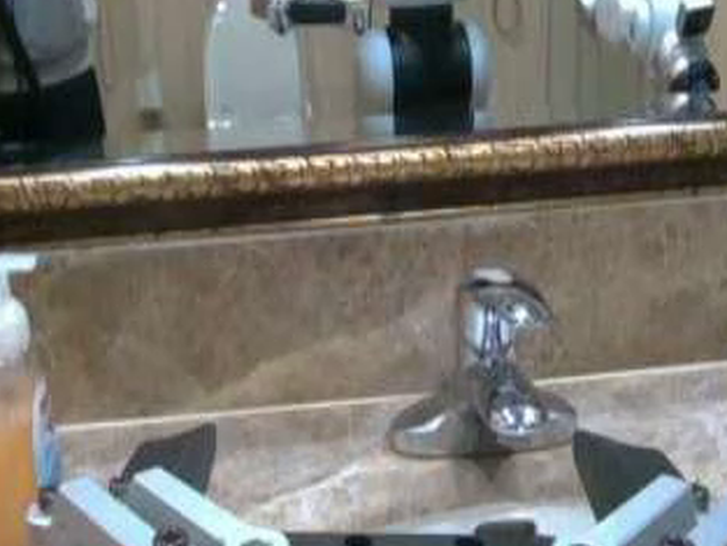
Q: How far does the camera sit from pixel (665, 342), in cm? Reply in plain English.
A: Somewhere near 58 cm.
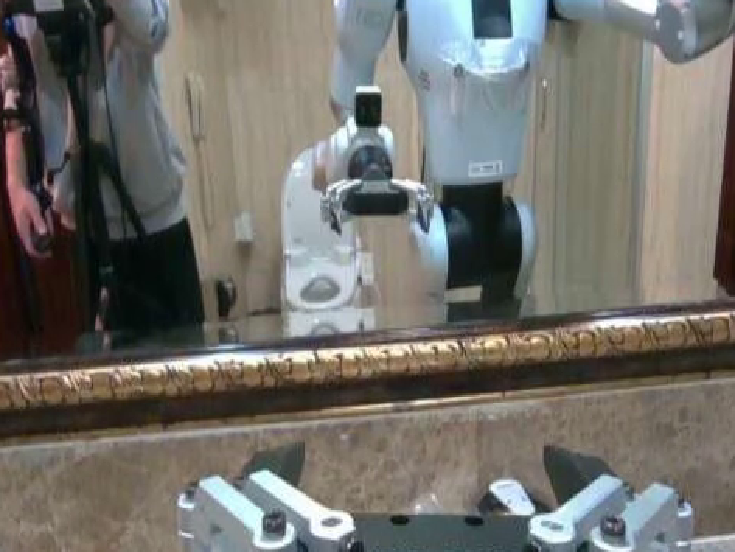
Q: How far does the camera sit from pixel (682, 389), in cm? Reply in plain English.
A: Somewhere near 35 cm.
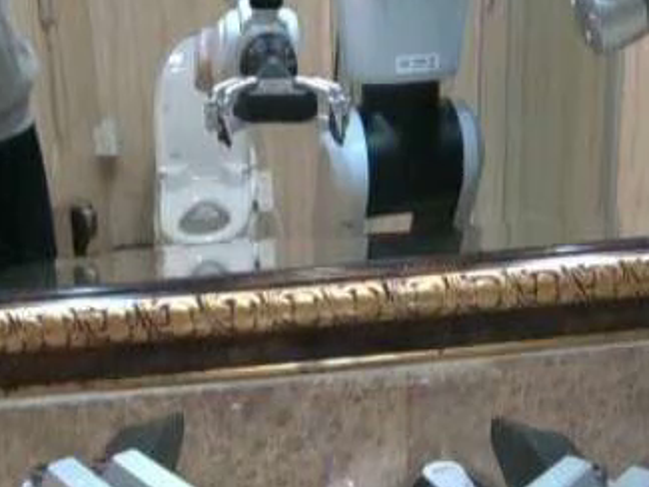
Q: How far does the camera sit from pixel (158, 44), in cm? Reply in plain English.
A: Somewhere near 168 cm.
